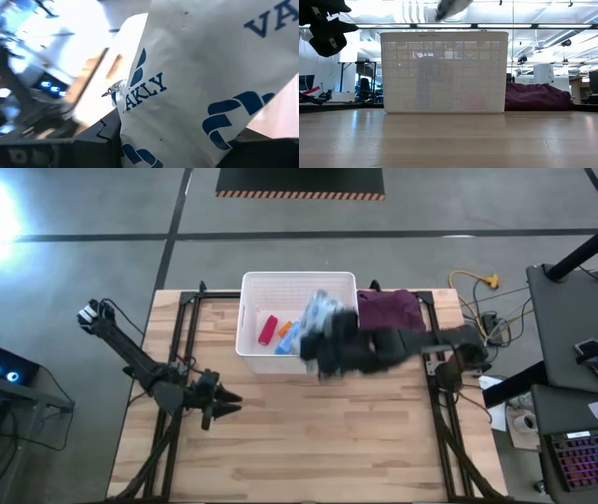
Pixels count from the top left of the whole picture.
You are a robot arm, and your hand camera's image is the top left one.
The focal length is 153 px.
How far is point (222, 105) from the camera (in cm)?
5.1
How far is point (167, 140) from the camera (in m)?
0.06
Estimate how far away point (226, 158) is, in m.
0.06
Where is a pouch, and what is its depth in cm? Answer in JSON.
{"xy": [205, 80], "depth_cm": 5.2}
